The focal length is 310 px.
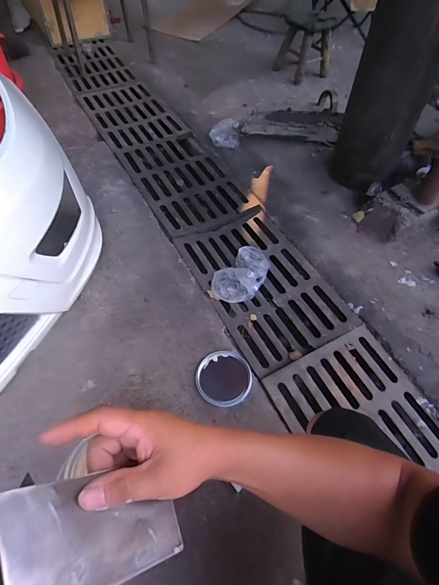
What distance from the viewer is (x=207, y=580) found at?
2.164 ft

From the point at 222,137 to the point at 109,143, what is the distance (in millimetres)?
561

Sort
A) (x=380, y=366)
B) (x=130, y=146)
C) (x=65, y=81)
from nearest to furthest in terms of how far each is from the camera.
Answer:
(x=380, y=366)
(x=130, y=146)
(x=65, y=81)

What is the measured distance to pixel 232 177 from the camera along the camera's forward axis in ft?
4.513

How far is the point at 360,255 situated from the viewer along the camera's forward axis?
3.880 ft

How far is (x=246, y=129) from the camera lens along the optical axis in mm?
1484

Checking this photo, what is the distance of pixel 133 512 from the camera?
247 millimetres

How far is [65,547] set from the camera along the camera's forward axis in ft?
0.673

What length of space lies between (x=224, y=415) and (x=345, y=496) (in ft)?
1.816

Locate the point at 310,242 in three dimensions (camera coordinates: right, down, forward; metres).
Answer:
(0.356, -0.195, 1.199)

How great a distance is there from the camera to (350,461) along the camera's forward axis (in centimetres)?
30.6

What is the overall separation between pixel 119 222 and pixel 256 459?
1086mm

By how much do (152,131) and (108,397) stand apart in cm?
133.2

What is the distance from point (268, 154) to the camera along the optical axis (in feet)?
5.032

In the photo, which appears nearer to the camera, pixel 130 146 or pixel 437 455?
pixel 437 455

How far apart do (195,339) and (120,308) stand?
268mm

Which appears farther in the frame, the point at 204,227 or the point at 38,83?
the point at 38,83

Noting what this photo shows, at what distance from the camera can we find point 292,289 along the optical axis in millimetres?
1092

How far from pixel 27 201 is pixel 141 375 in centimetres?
52.5

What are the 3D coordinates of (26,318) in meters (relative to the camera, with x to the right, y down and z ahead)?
(-0.512, 0.069, 0.811)

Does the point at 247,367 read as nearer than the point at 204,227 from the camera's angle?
Yes

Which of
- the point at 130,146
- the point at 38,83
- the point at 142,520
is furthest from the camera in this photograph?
the point at 38,83

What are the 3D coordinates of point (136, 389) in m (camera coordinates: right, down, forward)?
(-0.231, 0.268, 0.848)
